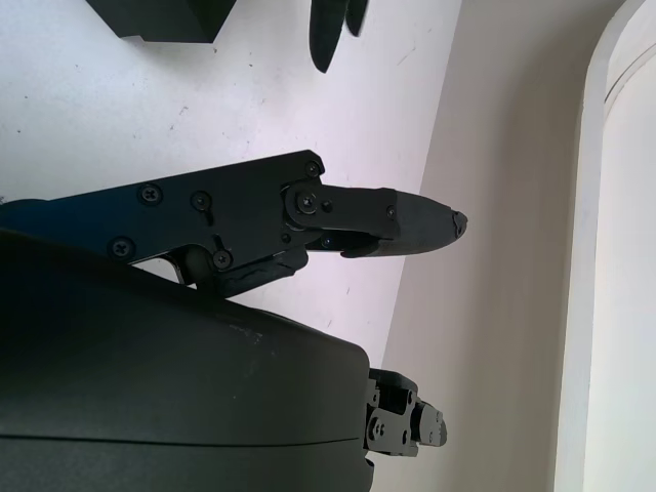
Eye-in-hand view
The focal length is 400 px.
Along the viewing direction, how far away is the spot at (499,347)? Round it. 63 centimetres
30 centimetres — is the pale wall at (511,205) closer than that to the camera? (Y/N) N
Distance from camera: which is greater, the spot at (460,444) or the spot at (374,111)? The spot at (460,444)
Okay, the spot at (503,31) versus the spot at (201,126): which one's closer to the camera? The spot at (201,126)
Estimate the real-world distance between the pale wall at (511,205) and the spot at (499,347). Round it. 24 centimetres
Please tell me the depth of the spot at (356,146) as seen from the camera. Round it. 39 centimetres
